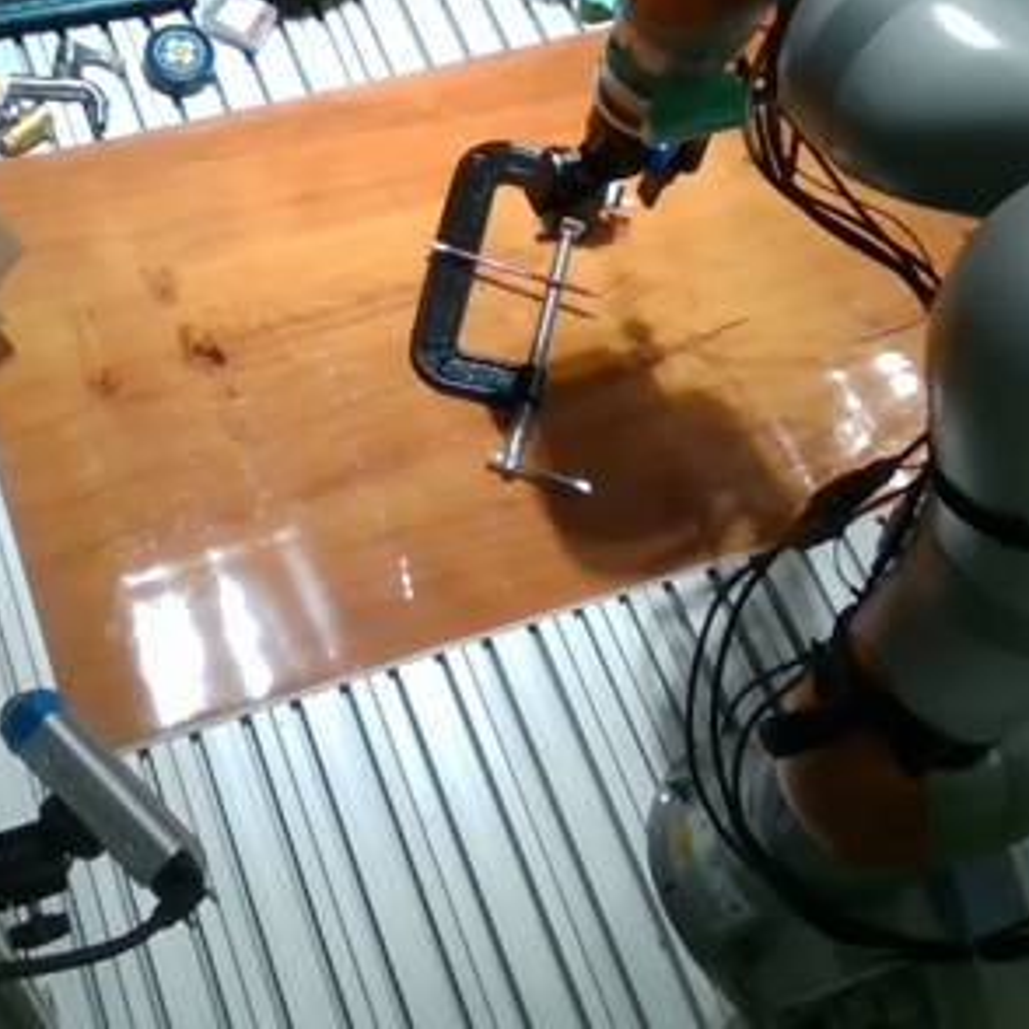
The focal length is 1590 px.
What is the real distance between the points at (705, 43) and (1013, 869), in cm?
55.6
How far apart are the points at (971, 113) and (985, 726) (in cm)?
33.7
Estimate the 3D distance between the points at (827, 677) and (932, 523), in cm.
13.3
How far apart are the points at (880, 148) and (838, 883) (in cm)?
45.2
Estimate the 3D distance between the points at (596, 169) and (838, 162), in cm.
37.7
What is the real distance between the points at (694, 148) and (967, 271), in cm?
55.7
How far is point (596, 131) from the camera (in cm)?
121.1
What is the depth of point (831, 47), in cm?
85.6
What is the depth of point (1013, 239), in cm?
71.6
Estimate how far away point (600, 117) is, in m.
1.20
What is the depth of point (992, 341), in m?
0.71
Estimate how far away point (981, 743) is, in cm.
89.1
